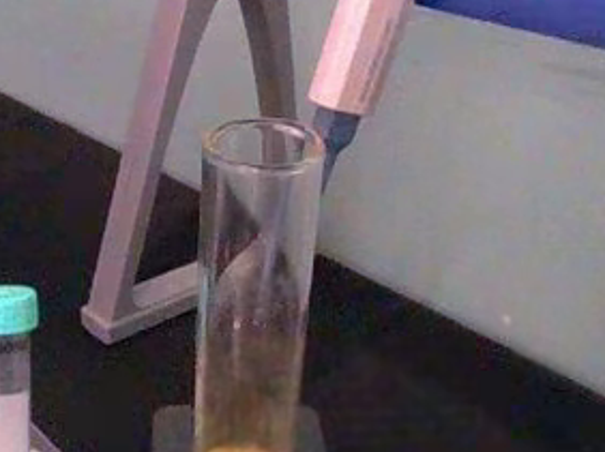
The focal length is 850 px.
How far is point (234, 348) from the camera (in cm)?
12.1
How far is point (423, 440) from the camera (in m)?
0.40
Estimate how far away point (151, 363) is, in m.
0.44
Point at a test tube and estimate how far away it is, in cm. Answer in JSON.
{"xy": [267, 196], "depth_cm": 11.0}
